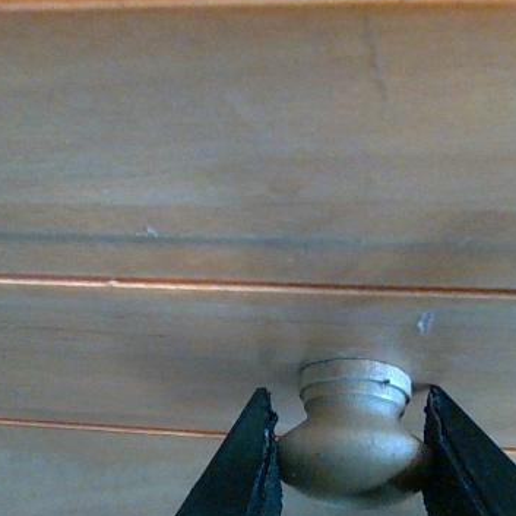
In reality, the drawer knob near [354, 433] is 1.9 cm wide.
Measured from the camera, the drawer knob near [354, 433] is 8.5 cm away.
